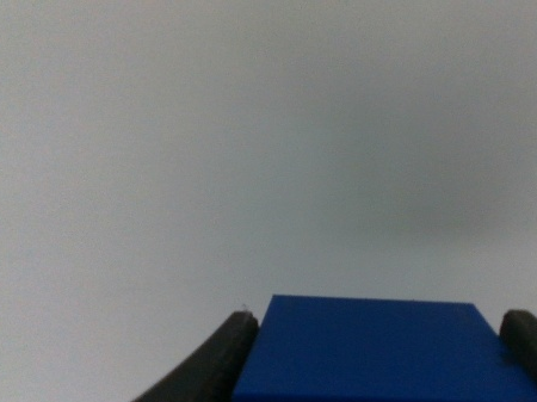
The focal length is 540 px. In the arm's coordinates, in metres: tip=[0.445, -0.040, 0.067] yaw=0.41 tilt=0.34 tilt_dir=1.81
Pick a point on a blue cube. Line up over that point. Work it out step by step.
Blue cube: at (382, 363)
Going straight down, the gripper lands at: (371, 362)
Gap right in the image ≈ 0.000 m
Gap up in the image ≈ 0.005 m
Image right, in the arm's axes = (cos(yaw), sin(yaw)) = (cos(0.41), sin(0.41)) = (0.917, 0.399)
Image up, in the arm's axes = (-sin(yaw), cos(yaw)) = (-0.399, 0.917)
Move = gap right · image right + gap up · image up = 0.000 · (0.917, 0.399) + 0.005 · (-0.399, 0.917) = (-0.002, 0.005) m
Goal = tip + move = (0.445, -0.040) + (-0.002, 0.005) = (0.443, -0.035) m
Length of the move = √((-0.002)² + 0.005²) = 0.005 m
Lined up to begin with (within 0.02 m)? 0.005 < 0.02, so yes
